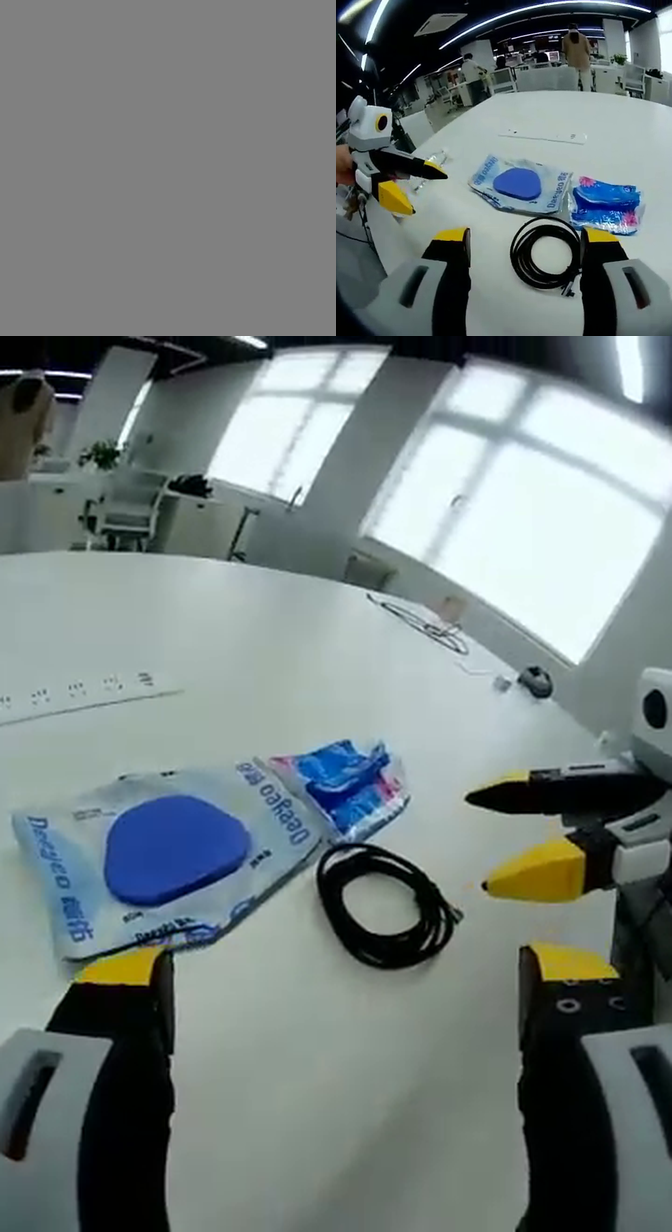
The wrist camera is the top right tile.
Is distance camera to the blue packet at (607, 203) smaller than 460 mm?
Yes
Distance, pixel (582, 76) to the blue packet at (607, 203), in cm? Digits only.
265.0
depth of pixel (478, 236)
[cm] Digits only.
25.3
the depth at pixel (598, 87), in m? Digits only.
2.062
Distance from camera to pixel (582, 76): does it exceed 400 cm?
No
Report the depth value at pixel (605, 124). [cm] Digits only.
40.8
